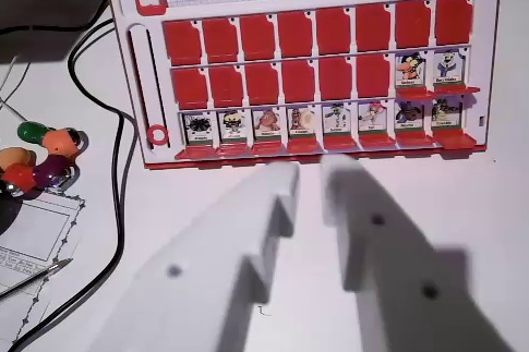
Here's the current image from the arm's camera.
Could you tell me whether the red flap board near [182, 39] would fit into a gap 50 mm wide?

yes

Depth of the red flap board near [182, 39] from the viewer (mm)?

approximately 311 mm

How far should the jaws open to grab the card near [408, 112] (mm)?

approximately 23 mm

